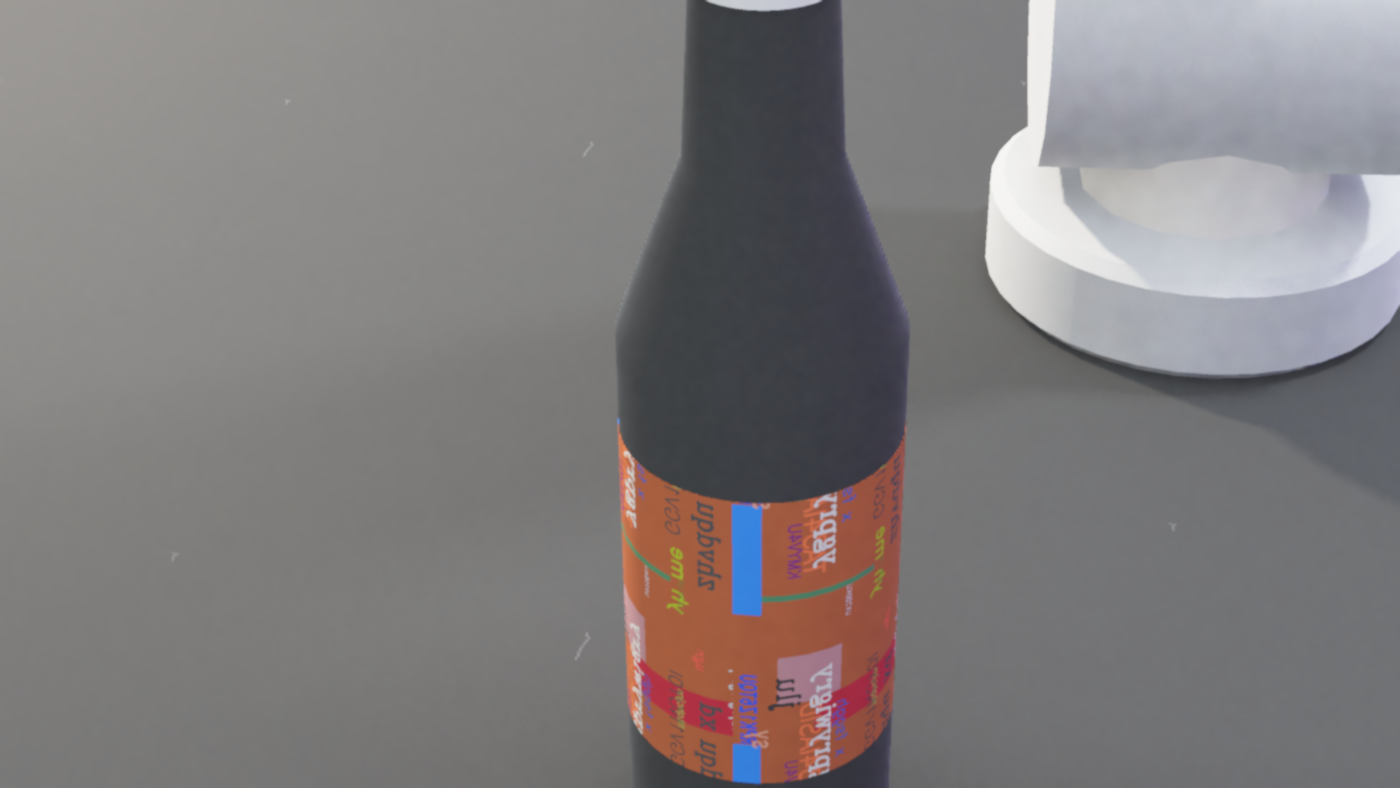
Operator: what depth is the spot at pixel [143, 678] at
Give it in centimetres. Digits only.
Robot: 59.5
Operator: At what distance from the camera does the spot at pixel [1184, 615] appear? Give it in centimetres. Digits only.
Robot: 61.1
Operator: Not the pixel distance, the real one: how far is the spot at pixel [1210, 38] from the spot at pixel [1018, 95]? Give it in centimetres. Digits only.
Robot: 20.7
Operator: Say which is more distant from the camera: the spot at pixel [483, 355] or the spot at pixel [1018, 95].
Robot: spot at pixel [1018, 95]
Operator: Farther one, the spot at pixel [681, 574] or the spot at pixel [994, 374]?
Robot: spot at pixel [994, 374]
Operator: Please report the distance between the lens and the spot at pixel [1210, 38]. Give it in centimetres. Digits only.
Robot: 65.8
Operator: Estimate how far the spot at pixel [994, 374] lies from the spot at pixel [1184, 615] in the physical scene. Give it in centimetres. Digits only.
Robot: 12.2
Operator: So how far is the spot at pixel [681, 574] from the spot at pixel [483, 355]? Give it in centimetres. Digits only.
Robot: 25.5
